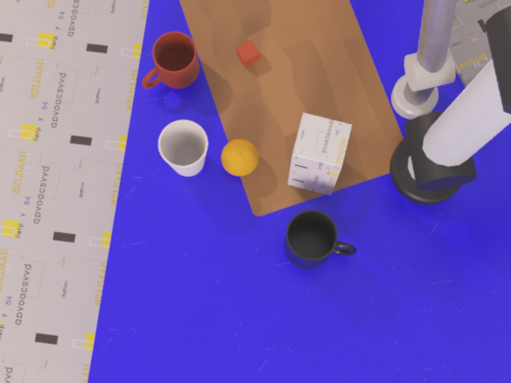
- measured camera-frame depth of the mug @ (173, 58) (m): 1.52
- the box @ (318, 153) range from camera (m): 1.29
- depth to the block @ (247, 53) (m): 1.50
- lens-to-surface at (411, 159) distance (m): 1.36
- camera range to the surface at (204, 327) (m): 1.43
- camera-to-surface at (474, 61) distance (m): 1.51
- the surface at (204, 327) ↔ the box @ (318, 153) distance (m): 0.36
